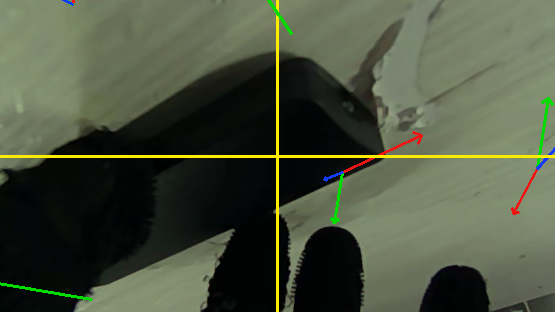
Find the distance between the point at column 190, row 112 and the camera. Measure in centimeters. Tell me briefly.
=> Roughly 10.3 cm from the viewpoint.
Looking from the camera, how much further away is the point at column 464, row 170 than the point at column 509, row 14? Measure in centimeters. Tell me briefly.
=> Something like 5.6 cm.
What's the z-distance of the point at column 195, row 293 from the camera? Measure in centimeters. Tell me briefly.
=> Estimated at 20.6 cm.
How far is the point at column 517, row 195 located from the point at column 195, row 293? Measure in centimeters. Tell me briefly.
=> Looks like 12.8 cm.
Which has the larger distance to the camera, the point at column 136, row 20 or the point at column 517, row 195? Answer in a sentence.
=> That's the point at column 517, row 195.
